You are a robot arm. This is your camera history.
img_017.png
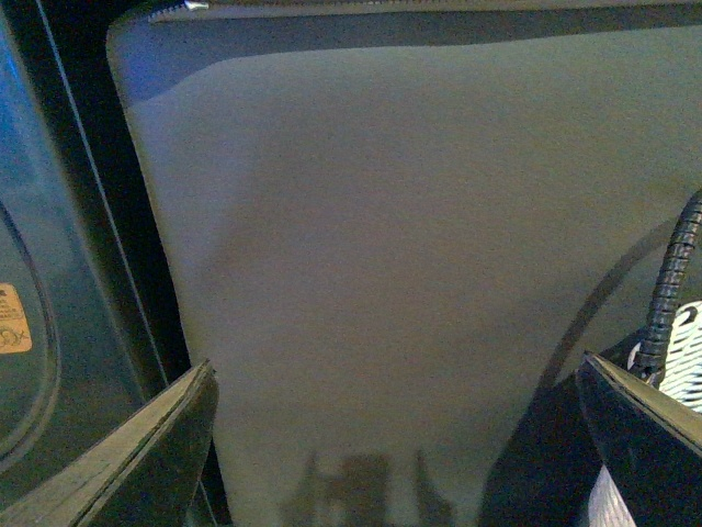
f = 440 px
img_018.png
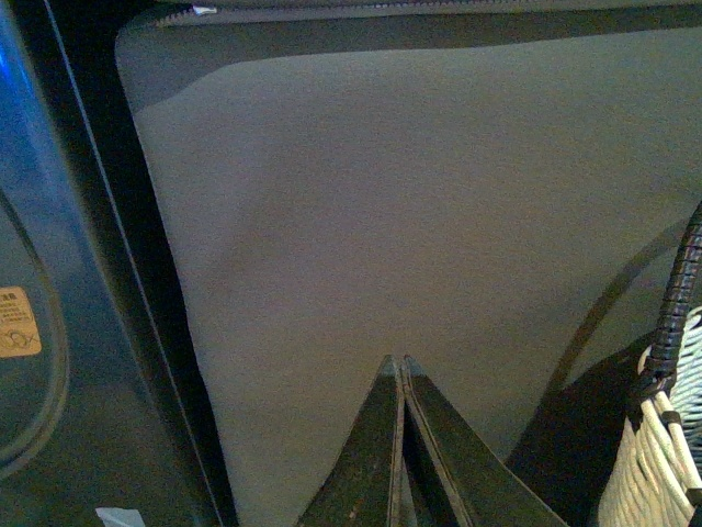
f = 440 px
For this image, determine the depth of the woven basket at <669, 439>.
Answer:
180 mm.
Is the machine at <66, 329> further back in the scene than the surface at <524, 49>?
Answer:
Yep.
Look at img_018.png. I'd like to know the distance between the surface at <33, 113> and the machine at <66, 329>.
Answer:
146 mm.
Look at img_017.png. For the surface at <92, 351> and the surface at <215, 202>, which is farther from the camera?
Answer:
The surface at <92, 351>.
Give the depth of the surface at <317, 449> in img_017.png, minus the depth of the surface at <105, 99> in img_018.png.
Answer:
118 mm.
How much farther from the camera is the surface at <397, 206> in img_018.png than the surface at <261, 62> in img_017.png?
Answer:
34 mm.
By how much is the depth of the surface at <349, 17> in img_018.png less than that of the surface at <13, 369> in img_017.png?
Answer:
104 mm.
